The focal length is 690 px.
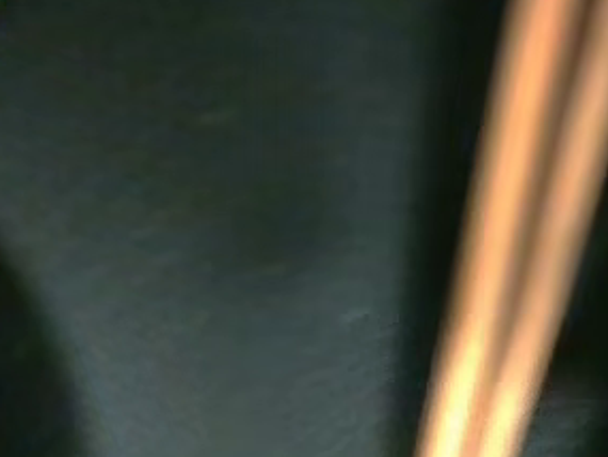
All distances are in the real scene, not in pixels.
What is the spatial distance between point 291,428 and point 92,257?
55 millimetres

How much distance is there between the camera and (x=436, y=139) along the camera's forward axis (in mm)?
139

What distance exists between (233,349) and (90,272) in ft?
0.111

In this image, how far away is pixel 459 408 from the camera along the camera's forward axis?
0.142 metres

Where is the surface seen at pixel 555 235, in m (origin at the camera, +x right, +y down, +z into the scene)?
(0.051, 0.002, 0.136)

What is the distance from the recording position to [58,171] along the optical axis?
0.145 meters

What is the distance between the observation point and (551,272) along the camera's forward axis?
0.138m

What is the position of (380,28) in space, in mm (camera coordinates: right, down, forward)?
(15, -38, 137)

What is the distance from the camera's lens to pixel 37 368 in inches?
5.91

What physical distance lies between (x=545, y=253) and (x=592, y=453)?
0.045m

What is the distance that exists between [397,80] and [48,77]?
0.228ft

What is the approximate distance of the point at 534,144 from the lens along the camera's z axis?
134 mm

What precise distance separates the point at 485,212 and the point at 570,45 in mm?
35

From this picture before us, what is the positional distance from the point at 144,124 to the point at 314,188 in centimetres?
3.7

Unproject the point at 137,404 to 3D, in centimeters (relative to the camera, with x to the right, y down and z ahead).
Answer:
(-3.6, 3.8, 14.9)

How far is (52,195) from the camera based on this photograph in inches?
5.74

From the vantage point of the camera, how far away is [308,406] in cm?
14.7

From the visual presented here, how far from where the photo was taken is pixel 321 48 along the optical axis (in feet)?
0.455
